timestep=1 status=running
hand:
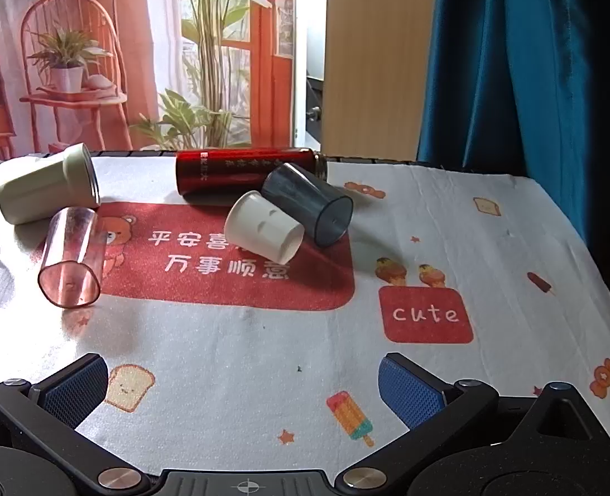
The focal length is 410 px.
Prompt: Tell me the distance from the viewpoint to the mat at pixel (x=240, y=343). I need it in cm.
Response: 36.3 centimetres

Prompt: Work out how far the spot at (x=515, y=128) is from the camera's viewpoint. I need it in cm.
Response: 62.4 centimetres

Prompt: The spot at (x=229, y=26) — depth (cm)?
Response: 89.7 centimetres

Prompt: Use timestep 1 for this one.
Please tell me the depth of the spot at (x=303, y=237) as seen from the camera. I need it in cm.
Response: 49.3 centimetres

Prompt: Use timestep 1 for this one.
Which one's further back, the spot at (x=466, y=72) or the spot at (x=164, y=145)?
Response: the spot at (x=164, y=145)

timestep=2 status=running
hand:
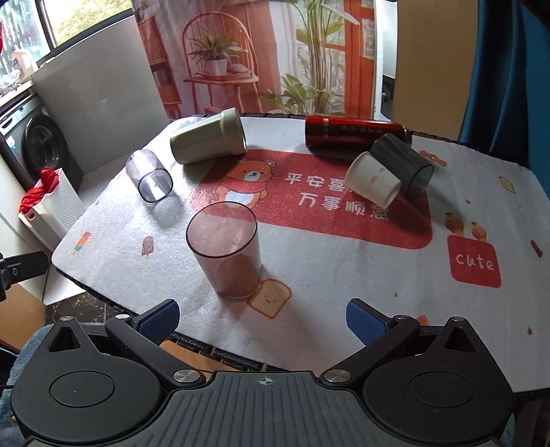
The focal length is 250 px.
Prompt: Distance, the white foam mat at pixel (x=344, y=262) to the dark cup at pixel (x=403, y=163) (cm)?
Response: 17.3 centimetres

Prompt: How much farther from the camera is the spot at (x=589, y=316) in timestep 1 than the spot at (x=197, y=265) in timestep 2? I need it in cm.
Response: 7.9 centimetres

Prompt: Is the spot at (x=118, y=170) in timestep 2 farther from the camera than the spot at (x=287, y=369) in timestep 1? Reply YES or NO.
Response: YES

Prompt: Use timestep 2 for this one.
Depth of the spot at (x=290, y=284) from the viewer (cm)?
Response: 29.6 centimetres

